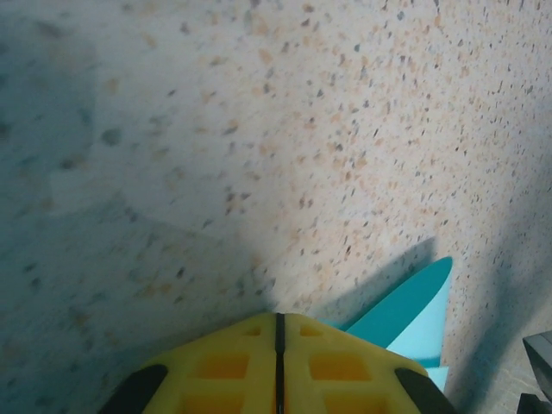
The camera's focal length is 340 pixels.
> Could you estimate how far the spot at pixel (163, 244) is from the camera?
Its depth is about 2.8in.
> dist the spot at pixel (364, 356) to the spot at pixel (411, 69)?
My estimate is 3.5in.
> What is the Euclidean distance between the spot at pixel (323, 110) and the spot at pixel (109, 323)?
It comes to 2.8in.
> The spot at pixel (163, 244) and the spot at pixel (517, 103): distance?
That's roughly 7.3in.
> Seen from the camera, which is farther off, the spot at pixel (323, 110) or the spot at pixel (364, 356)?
I'd go with the spot at pixel (323, 110).
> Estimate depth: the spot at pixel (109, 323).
About 2.6in from the camera.
